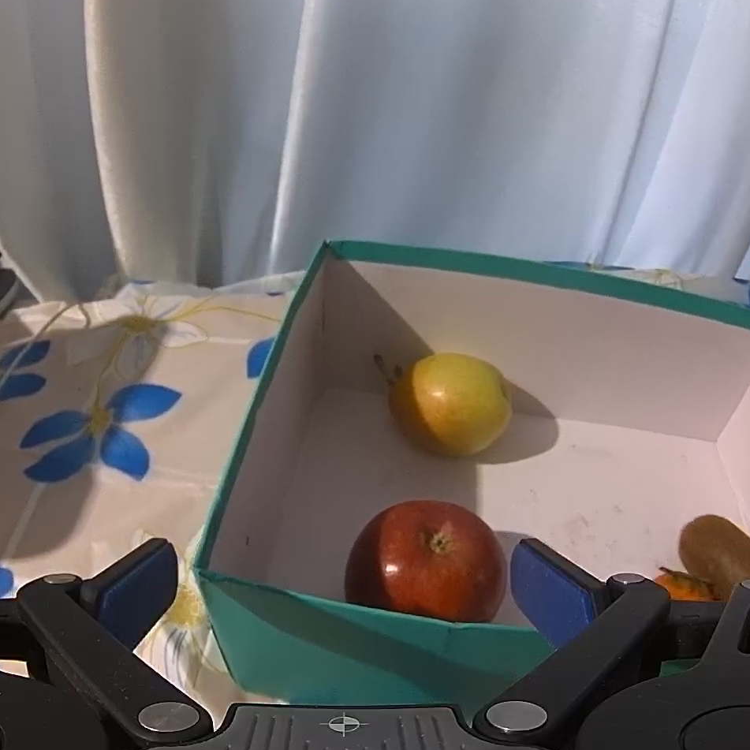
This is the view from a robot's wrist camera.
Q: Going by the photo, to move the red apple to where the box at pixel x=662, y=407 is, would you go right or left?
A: right
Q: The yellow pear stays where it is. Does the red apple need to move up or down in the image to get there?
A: up
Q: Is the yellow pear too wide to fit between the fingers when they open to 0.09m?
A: no
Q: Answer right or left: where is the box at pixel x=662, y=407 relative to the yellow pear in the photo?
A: right
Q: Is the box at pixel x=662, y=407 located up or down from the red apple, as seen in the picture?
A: up
